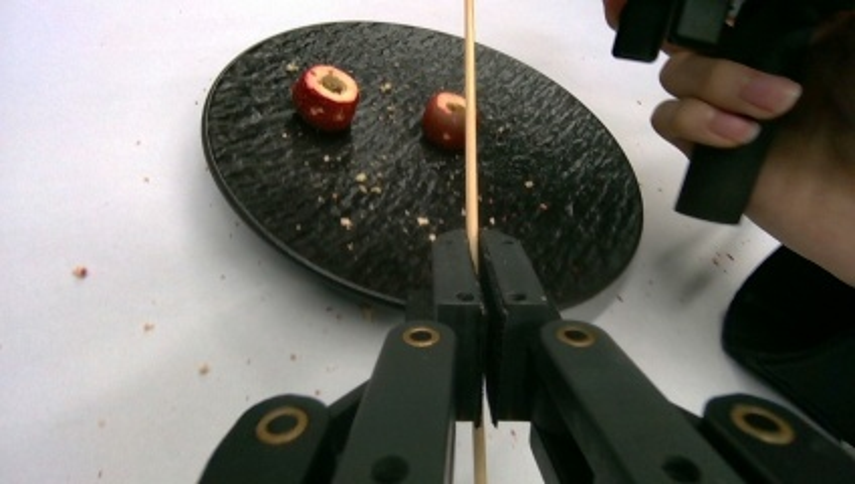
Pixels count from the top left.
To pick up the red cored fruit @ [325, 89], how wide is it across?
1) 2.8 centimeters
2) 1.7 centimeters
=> 1
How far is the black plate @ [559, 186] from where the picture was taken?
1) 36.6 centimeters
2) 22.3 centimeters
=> 2
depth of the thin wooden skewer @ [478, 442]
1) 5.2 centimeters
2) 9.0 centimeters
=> 2
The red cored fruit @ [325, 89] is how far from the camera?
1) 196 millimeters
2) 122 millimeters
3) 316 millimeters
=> 1
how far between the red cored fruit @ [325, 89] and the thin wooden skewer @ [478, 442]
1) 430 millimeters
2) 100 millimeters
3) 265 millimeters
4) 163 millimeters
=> 4
